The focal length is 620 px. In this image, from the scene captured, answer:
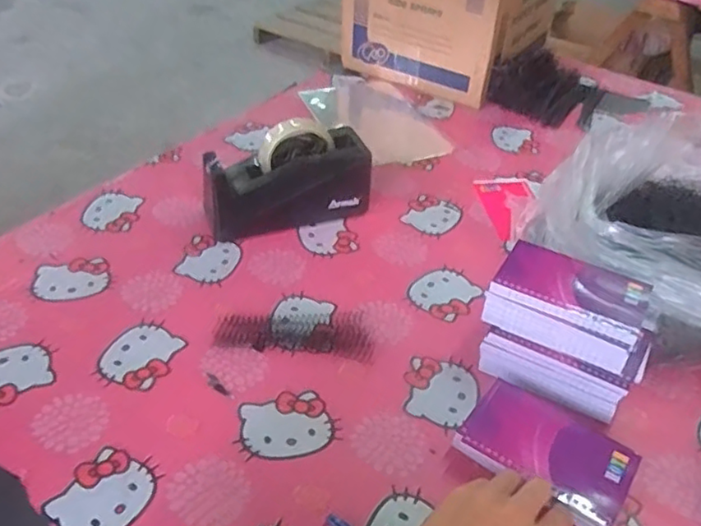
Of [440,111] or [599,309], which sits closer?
[599,309]

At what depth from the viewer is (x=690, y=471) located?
1.804 feet

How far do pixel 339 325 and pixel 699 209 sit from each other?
1.349ft

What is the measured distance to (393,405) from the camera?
591 millimetres

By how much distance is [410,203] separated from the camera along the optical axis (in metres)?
0.858

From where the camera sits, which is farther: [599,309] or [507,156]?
[507,156]

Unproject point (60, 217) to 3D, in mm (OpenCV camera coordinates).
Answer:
(-374, -58, 805)

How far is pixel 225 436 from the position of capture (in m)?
0.555

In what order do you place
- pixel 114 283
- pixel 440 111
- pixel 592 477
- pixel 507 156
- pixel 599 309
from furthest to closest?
1. pixel 440 111
2. pixel 507 156
3. pixel 114 283
4. pixel 599 309
5. pixel 592 477

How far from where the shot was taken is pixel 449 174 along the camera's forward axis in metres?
0.922

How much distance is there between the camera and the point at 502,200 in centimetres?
86.2

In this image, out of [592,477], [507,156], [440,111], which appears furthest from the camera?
[440,111]

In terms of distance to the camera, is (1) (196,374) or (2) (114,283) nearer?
(1) (196,374)

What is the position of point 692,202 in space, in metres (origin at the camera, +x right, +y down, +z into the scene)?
(0.374, -0.066, 0.689)

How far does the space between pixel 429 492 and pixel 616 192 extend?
1.239ft

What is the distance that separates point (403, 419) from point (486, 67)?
0.681 m

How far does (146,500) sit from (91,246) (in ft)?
1.199

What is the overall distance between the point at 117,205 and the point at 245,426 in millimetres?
403

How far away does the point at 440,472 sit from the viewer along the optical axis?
539mm

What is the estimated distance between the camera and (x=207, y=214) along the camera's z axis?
790 mm

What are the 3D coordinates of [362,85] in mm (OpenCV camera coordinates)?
(23, -331, 1184)

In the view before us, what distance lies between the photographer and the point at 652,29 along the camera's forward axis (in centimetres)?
250.6

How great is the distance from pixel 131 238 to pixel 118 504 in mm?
365
